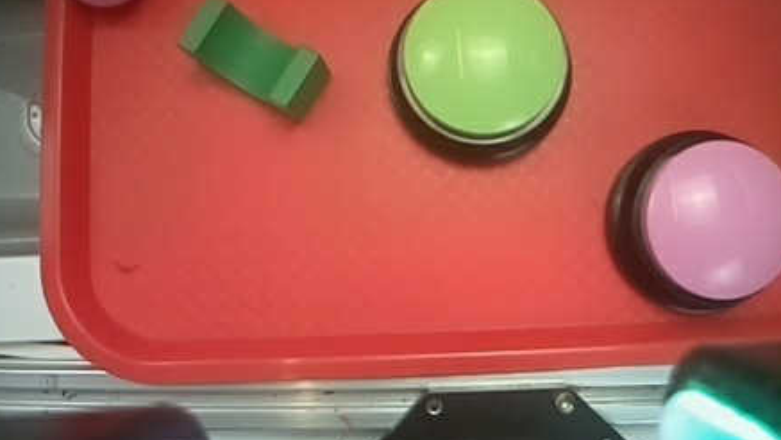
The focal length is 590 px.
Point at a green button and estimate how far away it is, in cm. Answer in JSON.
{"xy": [483, 65], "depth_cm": 26.6}
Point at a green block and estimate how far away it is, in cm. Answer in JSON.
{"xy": [256, 54], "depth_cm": 27.6}
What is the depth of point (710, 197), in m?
0.25
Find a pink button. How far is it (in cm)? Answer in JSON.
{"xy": [719, 220], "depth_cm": 24.9}
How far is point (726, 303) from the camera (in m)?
0.26
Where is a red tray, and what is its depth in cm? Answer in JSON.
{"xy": [263, 274], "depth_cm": 28.6}
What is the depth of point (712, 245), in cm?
24.9
